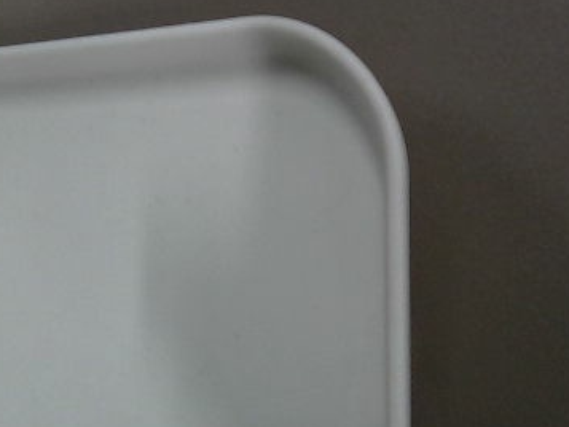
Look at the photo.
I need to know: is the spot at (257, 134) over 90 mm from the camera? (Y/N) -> Y
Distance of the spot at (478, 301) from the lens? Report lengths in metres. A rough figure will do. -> Estimated at 0.17 m.
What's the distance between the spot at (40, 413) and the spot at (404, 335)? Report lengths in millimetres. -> approx 103 mm
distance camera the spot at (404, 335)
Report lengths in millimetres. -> Roughly 170 mm.
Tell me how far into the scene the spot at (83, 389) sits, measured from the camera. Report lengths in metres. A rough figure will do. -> I'd say 0.20 m.
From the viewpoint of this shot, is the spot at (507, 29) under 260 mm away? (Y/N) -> Y
